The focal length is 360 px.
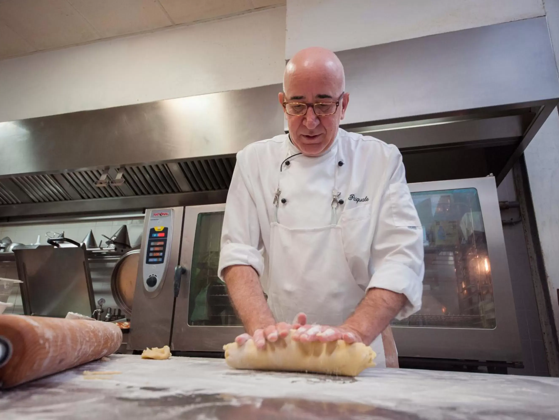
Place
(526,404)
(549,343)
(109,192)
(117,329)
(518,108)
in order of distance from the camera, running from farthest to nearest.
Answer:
(109,192)
(549,343)
(518,108)
(117,329)
(526,404)

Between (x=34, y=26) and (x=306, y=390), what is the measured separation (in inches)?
138

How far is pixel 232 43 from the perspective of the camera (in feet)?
8.67

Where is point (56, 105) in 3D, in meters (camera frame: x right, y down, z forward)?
(-1.82, -0.85, 2.96)

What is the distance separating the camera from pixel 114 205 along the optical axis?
265 cm

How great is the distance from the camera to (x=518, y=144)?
169 centimetres

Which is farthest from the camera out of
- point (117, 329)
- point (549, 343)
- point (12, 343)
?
point (549, 343)

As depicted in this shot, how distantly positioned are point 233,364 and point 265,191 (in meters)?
0.60

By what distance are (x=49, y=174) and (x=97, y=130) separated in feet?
1.56

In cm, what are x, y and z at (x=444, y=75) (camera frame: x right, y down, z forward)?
(75, -61, 164)

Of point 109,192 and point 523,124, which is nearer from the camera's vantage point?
point 523,124

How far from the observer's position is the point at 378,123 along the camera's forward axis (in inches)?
66.8

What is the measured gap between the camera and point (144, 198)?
8.41 ft

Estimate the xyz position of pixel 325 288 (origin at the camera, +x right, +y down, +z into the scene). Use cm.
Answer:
(14, 24, 109)

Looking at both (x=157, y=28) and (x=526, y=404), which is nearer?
(x=526, y=404)

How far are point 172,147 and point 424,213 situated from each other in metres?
1.46

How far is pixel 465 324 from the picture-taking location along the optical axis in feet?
5.18

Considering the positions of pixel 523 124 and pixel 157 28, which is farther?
pixel 157 28

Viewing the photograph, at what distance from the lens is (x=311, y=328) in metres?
0.74

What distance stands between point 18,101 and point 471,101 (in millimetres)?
3435

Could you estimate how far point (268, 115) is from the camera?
6.73ft

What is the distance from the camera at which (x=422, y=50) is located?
171cm

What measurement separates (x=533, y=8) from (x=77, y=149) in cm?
264
